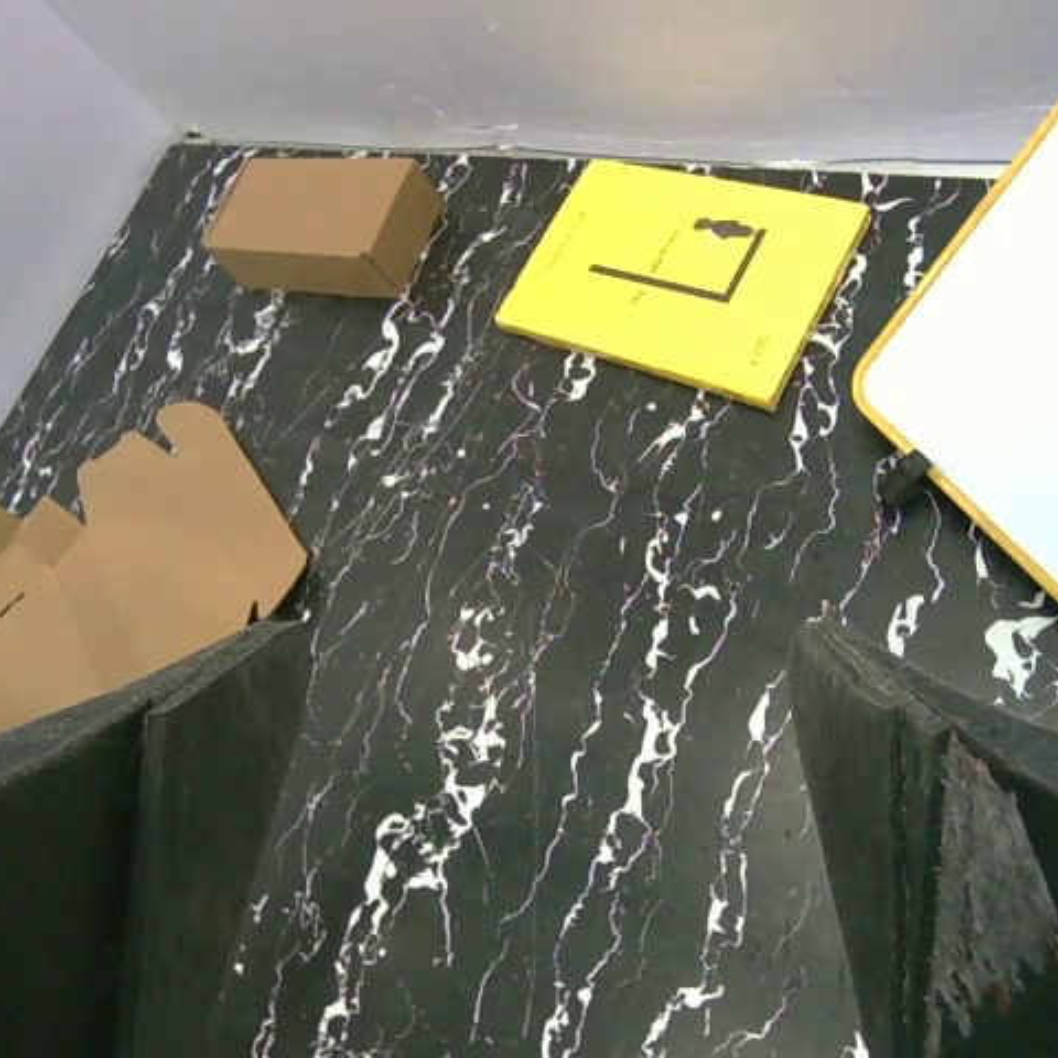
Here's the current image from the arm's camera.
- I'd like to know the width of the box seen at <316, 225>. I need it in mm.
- 106 millimeters
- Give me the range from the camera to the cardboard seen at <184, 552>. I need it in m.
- 0.652 meters
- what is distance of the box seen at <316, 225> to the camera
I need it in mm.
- 667 millimeters
